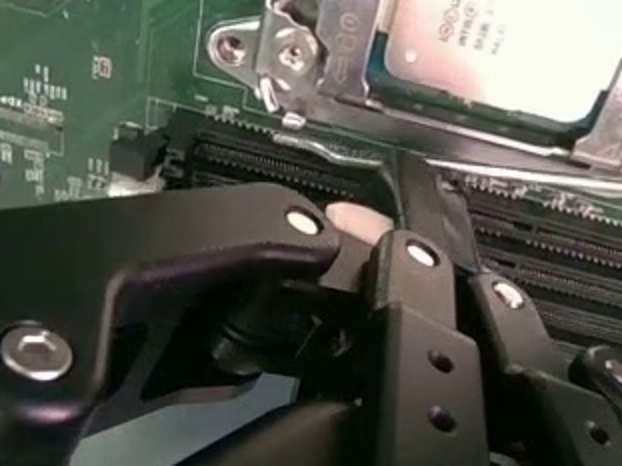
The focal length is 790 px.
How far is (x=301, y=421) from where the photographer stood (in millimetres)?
84

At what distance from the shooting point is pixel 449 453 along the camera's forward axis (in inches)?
3.01

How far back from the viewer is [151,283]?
0.09 meters

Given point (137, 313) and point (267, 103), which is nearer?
point (137, 313)

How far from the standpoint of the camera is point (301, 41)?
145mm

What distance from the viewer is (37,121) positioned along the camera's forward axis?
17.3 cm

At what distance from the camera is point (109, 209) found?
0.09 meters

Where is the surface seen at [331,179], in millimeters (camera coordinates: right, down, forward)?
(4, -11, 165)

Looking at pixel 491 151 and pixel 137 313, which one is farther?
pixel 491 151

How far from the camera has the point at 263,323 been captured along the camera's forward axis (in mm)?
107

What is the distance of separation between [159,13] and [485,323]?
0.286ft

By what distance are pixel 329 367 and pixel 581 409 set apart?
3.3 centimetres

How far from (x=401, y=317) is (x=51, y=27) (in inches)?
4.03

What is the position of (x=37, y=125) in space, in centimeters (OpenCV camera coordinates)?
(-5.9, -2.3, 17.4)

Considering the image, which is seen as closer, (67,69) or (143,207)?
(143,207)

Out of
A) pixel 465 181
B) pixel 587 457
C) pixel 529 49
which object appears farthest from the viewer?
pixel 465 181

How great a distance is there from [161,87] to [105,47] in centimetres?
1.3

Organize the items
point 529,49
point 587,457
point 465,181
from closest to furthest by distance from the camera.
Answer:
point 587,457 → point 529,49 → point 465,181

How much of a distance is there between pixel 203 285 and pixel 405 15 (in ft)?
0.22

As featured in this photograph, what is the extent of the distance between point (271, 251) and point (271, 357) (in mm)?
17

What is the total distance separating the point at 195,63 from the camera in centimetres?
15.8

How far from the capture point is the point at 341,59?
14.4cm

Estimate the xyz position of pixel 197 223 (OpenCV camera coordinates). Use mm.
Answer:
(-14, -1, 98)
